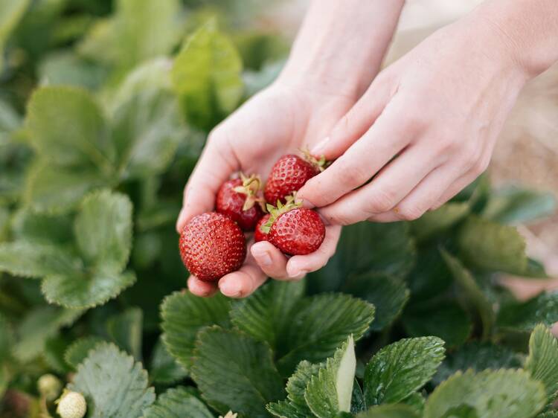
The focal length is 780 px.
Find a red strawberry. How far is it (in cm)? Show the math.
Location: (212, 246)
Edges: (210, 212), (214, 280)
Apparent size = √((214 − 210)² + (280 − 212)²) = 68 px
Physical size ≈ 3.8 cm
Distance = focal length × physical size / apparent size = 780 × 3.8 / 68 = 43.6 cm
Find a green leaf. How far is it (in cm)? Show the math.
Location: (207, 76)
Edges: (207, 130), (210, 21)
Apparent size = √((210 − 207)² + (130 − 21)²) = 109 px
Physical size ≈ 7.9 cm
Distance = focal length × physical size / apparent size = 780 × 7.9 / 109 = 56.5 cm
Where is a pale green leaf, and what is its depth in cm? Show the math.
Location: (85, 288)
Edges: (43, 294), (135, 282)
Apparent size = √((135 − 43)² + (294 − 282)²) = 93 px
Physical size ≈ 5.7 cm
Distance = focal length × physical size / apparent size = 780 × 5.7 / 93 = 47.8 cm
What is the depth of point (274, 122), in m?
0.500
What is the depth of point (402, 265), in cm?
51.3
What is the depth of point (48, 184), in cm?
57.2
